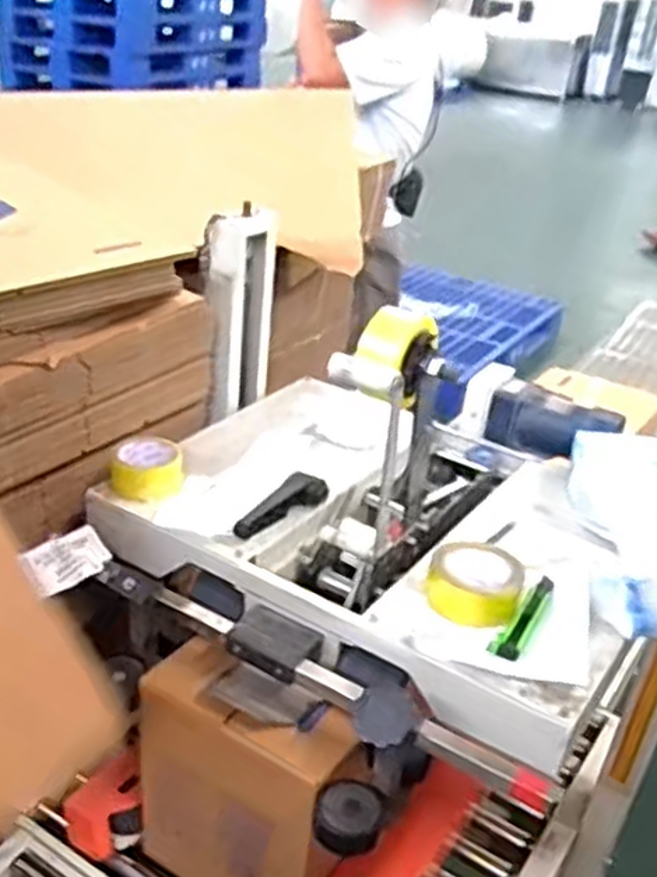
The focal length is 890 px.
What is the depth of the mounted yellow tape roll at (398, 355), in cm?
104.9
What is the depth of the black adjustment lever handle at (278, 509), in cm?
121.2
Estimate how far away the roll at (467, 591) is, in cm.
107.9
